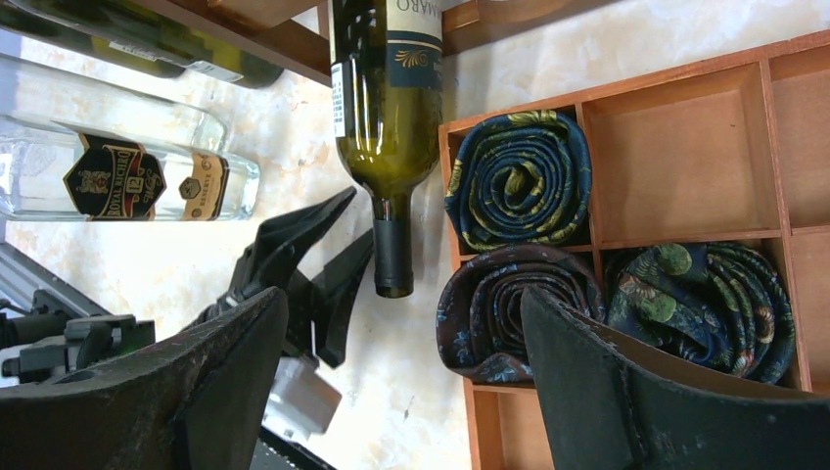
Horizontal direction for moving the labelled wine bottle seen at [81, 173] to the rack seen at [707, 134]? (left/right)
(A) right
(B) left
(A) right
Does pushing the gripper 5 centimeters ahead make its fingertips undershoot the rack seen at [707, 134]?
(A) Yes
(B) No
(A) Yes
Would advancing the gripper 28 centimeters along its pointing direction carry the fingertips beyond the point level with the labelled wine bottle seen at [81, 173]?
(A) No
(B) Yes
(B) Yes
